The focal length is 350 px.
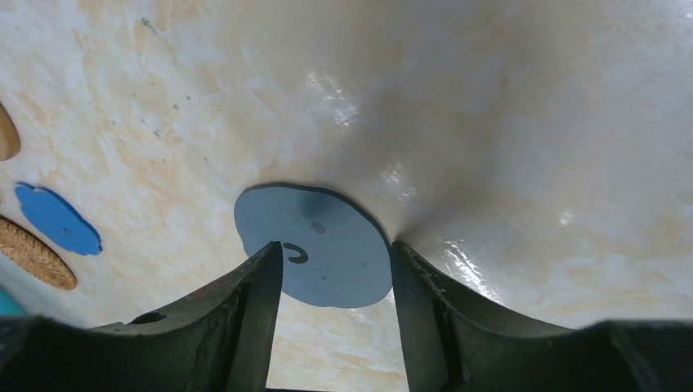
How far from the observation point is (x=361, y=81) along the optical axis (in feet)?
0.358

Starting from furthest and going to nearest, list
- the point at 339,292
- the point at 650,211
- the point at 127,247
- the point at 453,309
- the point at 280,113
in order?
1. the point at 127,247
2. the point at 339,292
3. the point at 280,113
4. the point at 650,211
5. the point at 453,309

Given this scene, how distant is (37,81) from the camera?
0.566 feet

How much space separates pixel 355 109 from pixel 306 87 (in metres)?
0.018

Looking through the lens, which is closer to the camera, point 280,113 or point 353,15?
point 353,15

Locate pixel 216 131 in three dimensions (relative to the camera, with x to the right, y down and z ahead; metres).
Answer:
(-0.054, -0.028, 0.147)

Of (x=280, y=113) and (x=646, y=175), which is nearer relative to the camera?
(x=646, y=175)

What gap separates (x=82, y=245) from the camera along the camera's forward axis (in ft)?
0.937

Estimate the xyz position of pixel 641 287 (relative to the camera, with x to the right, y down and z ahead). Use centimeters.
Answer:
(9.9, 3.0, 11.7)

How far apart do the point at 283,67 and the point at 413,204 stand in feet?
0.217

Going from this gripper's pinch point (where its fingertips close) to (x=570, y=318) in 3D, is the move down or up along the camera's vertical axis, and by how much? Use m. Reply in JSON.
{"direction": "down", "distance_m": 0.027}

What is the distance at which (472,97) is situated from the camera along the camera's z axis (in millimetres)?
99

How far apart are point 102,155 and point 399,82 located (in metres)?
0.174

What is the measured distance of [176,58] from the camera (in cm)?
13.1

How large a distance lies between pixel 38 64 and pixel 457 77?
18.9cm

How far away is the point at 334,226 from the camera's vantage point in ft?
0.506

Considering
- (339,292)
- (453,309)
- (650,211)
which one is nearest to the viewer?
(453,309)

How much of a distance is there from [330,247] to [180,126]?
0.085 m

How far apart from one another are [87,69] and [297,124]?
0.103 m

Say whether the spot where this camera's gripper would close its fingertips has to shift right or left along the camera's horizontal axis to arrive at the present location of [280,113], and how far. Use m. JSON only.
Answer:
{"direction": "left", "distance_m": 0.020}

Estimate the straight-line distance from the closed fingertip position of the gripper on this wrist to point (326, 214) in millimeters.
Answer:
15

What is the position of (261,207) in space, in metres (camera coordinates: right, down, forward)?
(-0.040, 0.004, 0.165)

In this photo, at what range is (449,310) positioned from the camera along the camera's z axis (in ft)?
0.253

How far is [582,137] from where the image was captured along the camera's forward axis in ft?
0.311

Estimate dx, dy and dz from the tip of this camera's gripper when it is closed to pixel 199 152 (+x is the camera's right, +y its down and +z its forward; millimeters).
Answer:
(-63, -41, 10)

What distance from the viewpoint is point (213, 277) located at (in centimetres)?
23.5

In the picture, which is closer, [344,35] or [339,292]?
[344,35]
